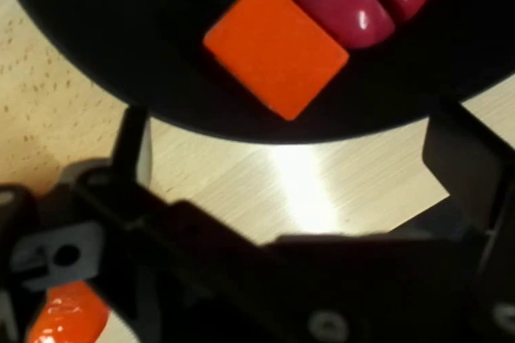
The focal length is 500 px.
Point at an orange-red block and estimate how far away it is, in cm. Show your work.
Position in the image: (279, 53)
Edge pixels: (230, 8), (319, 91)
Size in the image = sqrt((319 - 230)^2 + (91 - 8)^2) = 122 px
Physical size: about 3.6 cm
Depth = focal length * physical size / size in the image = 500 * 3.6 / 122 = 14.8 cm
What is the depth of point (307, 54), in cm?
14.7
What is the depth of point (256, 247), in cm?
8.3
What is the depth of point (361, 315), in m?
0.07
